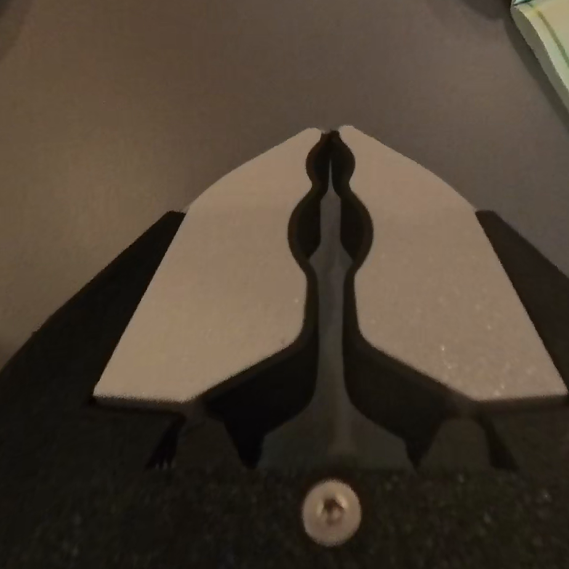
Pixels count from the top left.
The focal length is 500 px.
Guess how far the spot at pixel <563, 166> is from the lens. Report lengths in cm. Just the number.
18.2
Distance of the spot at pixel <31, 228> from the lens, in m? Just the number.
0.161
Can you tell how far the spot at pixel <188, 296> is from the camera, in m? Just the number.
0.083
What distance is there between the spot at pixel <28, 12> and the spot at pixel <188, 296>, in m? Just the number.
0.148
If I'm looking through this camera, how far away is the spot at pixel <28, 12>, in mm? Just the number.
165
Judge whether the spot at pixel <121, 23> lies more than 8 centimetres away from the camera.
Yes.
